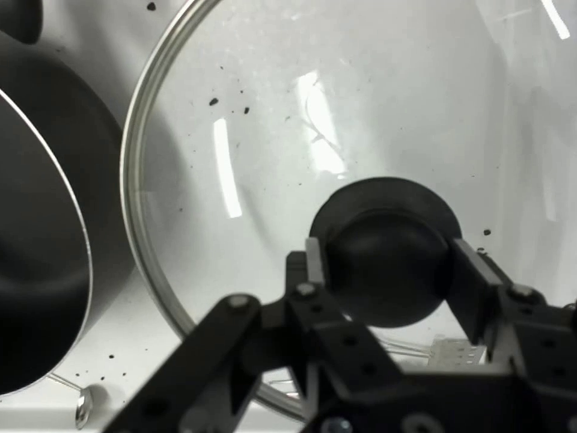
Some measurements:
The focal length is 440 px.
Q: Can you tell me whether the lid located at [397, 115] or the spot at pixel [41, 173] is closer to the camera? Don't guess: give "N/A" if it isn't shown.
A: the lid located at [397, 115]
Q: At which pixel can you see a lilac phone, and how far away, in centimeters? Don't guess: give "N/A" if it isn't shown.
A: N/A
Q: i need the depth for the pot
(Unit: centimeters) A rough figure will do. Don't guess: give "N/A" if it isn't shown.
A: 38 cm
